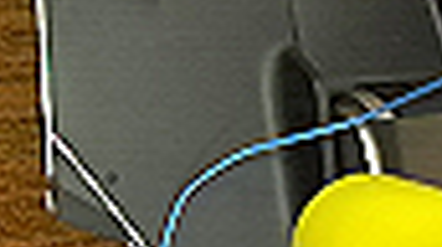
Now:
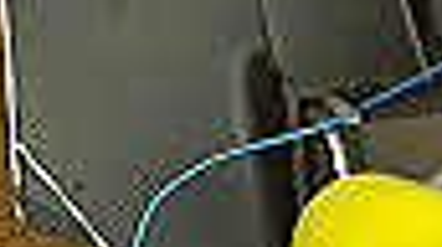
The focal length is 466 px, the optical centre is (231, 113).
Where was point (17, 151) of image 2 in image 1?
[53, 144]
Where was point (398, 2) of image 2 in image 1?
[426, 0]
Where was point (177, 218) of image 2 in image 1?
[207, 211]
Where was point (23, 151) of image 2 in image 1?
[58, 145]
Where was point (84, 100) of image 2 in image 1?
[118, 94]
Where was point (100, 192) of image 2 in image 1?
[131, 185]
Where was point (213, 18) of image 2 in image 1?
[243, 14]
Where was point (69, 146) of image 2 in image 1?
[103, 139]
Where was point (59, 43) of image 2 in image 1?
[93, 38]
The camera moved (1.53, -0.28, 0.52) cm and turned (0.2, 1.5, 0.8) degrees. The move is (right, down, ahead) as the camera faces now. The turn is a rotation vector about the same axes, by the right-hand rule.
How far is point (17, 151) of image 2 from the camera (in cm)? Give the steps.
In image 1: (53, 144)
Lens distortion: small
With the camera's turn undone = (53, 144) rotated by (-0.2, -1.5, -0.8) degrees = (39, 149)
Shift in x = 39 − 17 = 22 px
Pixels from centre = 39 − 231 = -192 px
Depth = (focal length × move right − pixels from centre × move ahead) / shift = (466 × 1.53 − (-192) × 0.52) / 22 = (712.98 − (-99.84)) / 22 = 812.82 / 22 = 36.9 cm
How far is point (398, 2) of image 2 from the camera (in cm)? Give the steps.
In image 1: (426, 0)
Lens distortion: small
With the camera's turn undone = (426, 0) rotated by (-0.2, -1.5, -0.8) degrees = (410, 0)
Shift in x = 410 − 398 = 12 px
Pixels from centre = 410 − 231 = 179 px
Depth = (focal length × move right − pixels from centre × move ahead) / shift = (466 × 1.53 − 179 × 0.52) / 12 = (712.98 − 93.08) / 12 = 619.9 / 12 = 51.7 cm
